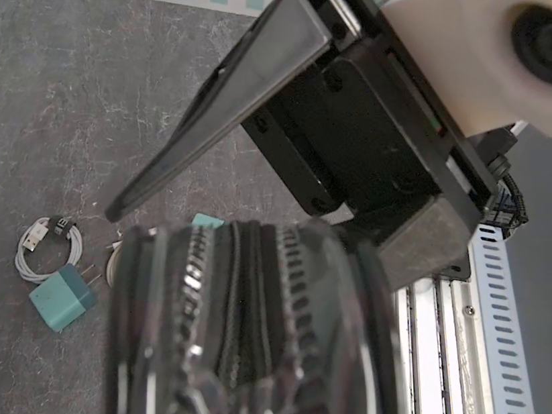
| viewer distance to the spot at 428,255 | 5.7 inches |
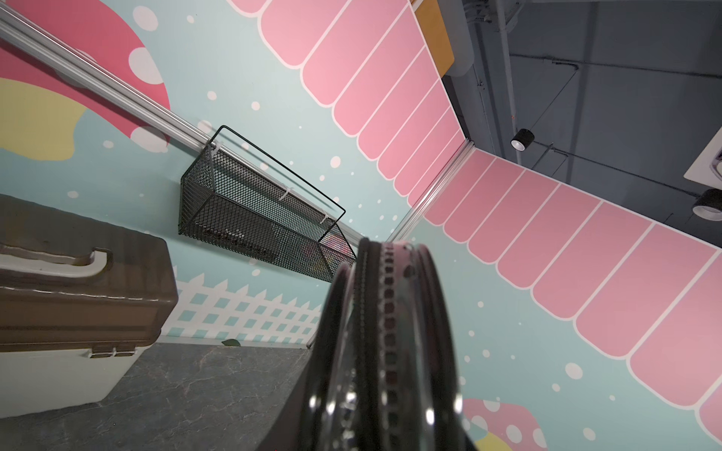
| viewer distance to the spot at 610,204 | 25.7 inches |
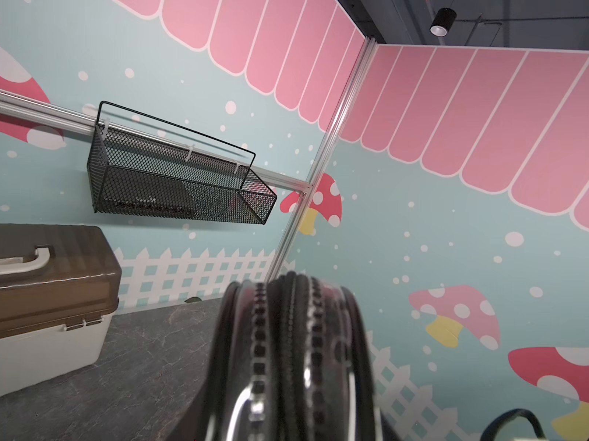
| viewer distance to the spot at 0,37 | 13.4 inches |
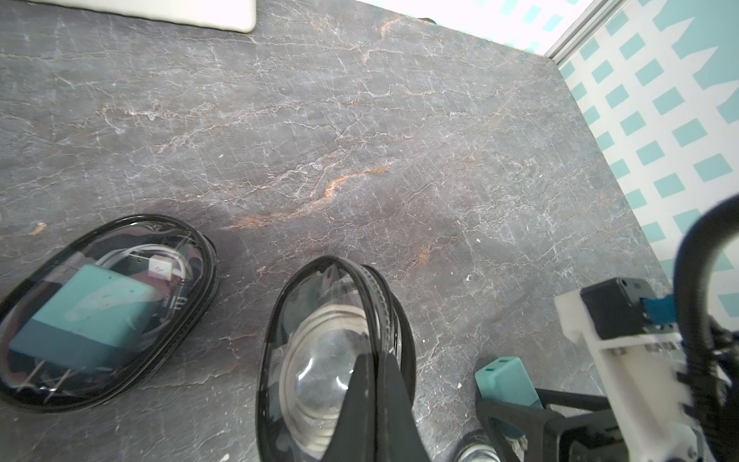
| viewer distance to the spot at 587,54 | 21.2 inches |
